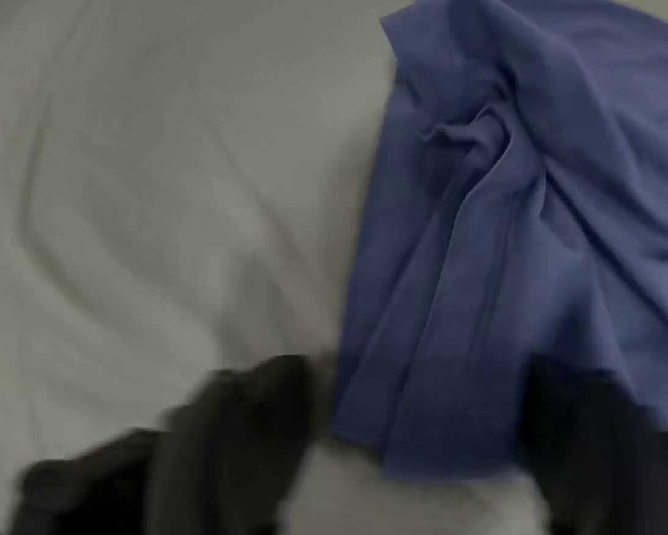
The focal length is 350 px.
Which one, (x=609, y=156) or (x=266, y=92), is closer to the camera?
(x=609, y=156)

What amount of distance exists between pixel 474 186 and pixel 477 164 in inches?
0.40

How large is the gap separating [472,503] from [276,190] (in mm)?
135

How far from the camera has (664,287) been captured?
0.303ft

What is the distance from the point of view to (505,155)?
5.36 inches

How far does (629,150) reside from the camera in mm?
120

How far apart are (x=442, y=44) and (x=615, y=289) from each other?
0.153m

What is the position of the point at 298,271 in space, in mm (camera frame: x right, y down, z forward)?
(-13, 2, 125)

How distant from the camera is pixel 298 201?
0.431 feet

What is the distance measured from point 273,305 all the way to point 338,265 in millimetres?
28

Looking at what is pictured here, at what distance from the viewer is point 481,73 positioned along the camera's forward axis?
149 millimetres

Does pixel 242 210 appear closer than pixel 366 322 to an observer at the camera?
No

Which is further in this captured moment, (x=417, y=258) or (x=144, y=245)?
(x=144, y=245)

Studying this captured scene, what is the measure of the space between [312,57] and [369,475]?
0.179m

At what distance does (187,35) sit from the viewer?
178mm

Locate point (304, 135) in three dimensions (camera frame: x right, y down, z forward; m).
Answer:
(-0.014, -0.054, 0.138)

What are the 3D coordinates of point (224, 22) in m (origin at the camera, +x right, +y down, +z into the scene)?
(-0.077, -0.144, 0.173)

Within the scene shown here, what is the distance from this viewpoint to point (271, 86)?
150mm

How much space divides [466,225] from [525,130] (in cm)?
6.2

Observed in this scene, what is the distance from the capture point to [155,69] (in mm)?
176

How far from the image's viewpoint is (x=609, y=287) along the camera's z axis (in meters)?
0.114
